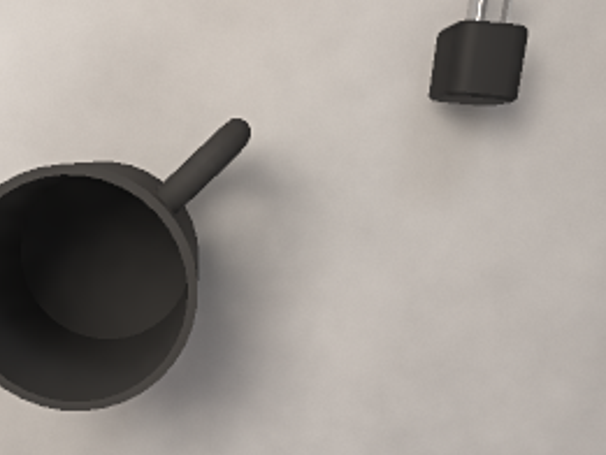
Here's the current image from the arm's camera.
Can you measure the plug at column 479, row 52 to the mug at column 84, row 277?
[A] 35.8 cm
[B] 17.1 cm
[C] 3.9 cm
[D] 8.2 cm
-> B
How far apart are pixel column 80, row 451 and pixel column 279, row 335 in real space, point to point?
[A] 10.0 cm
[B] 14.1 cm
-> A
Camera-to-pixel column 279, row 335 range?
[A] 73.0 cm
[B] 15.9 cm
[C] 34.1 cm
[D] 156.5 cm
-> C
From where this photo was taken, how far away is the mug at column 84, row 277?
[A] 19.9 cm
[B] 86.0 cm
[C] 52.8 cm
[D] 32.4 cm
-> D
